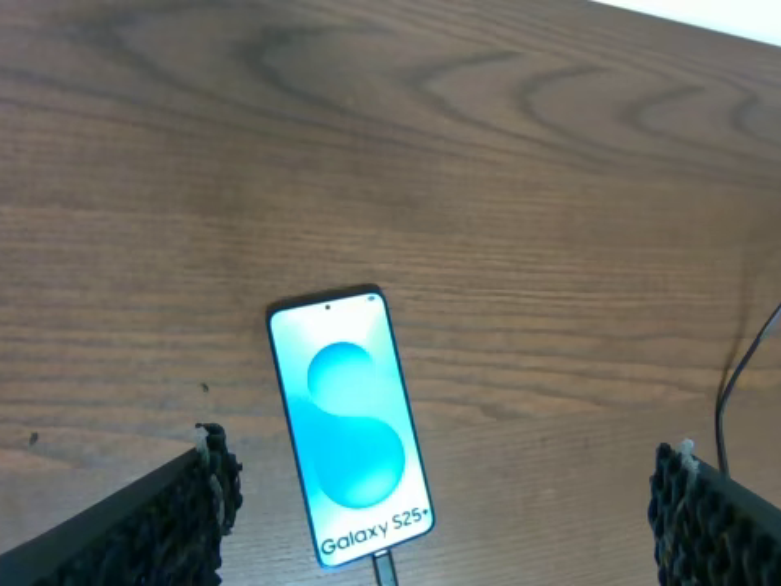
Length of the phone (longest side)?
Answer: 16.1 cm
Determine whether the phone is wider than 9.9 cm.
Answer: no
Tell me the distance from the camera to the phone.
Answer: 32.6 cm
